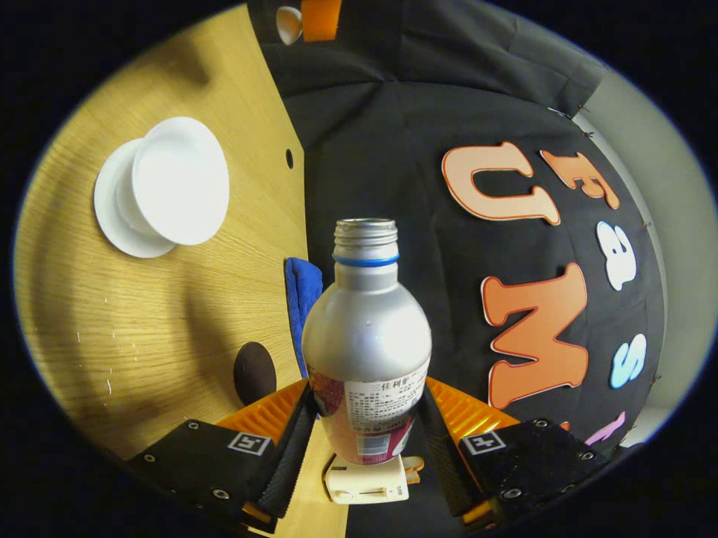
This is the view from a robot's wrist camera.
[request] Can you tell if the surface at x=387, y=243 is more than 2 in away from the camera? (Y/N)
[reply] Y
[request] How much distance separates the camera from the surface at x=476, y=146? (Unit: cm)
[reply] I'd estimate 63 cm.
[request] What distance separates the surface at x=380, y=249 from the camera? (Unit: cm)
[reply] It's about 9 cm away.
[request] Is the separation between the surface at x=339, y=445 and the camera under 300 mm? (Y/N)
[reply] Y
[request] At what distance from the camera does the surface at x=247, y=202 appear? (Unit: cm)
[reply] The depth is 34 cm.
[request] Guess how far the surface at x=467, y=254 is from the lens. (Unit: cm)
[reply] 55 cm.
